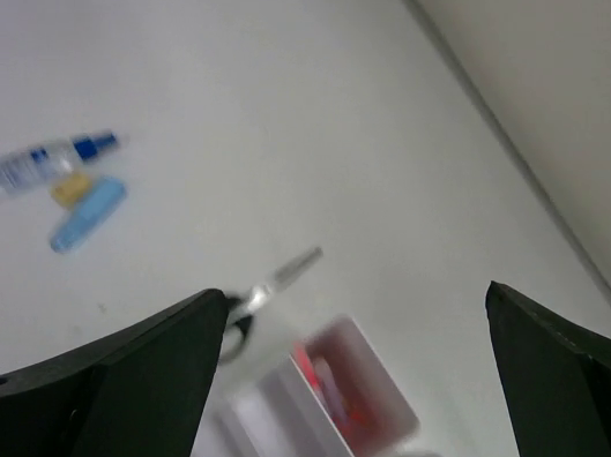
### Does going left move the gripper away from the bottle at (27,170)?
no

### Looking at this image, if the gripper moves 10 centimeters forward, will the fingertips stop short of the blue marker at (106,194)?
yes

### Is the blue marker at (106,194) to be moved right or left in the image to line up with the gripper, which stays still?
right

